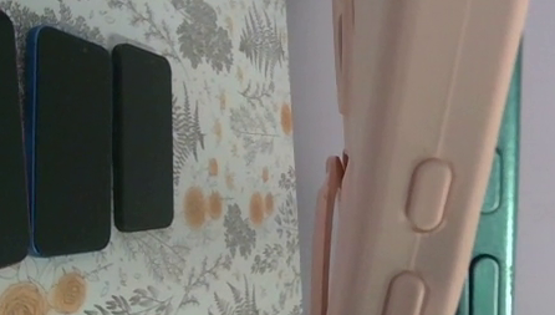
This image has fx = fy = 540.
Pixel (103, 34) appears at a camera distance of 421mm.
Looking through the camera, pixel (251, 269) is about 637mm away.
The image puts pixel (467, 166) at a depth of 48mm.
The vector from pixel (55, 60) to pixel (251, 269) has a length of 357mm.
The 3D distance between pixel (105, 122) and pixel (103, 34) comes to 71mm.
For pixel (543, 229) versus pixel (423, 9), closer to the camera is pixel (423, 9).
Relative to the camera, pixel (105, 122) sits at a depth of 403mm.
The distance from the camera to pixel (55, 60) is 360mm.
